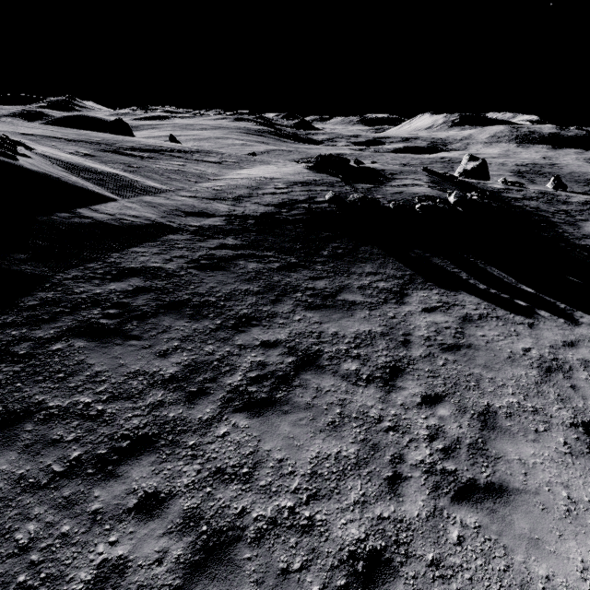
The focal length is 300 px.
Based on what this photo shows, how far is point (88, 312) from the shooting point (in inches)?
295

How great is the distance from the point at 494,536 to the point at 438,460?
124 centimetres

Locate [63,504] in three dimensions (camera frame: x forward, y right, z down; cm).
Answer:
(424, -333, 301)

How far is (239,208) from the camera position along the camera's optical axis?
53.5 feet

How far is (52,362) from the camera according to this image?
6086 millimetres

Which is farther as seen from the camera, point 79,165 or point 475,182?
point 475,182

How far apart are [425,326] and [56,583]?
9.39m

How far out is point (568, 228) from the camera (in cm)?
1850

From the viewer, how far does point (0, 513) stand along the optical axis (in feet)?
13.2

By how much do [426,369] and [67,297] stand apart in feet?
31.6

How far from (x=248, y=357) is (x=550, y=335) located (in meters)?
9.54

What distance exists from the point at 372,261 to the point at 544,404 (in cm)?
748

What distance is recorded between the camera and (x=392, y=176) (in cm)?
2294

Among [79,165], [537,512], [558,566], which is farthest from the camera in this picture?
[79,165]

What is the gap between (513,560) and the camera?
4.34 m

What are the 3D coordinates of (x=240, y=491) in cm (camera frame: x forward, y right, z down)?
(473, -88, 316)

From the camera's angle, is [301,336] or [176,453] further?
[301,336]

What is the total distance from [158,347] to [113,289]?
281 cm

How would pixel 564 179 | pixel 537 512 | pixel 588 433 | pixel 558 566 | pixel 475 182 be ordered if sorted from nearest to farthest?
pixel 558 566 < pixel 537 512 < pixel 588 433 < pixel 475 182 < pixel 564 179

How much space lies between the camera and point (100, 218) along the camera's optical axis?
11547mm

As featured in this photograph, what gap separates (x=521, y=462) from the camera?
5672mm

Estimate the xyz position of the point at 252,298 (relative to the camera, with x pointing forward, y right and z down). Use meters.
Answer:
(9.41, -1.37, 0.10)

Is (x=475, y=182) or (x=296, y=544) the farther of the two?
(x=475, y=182)
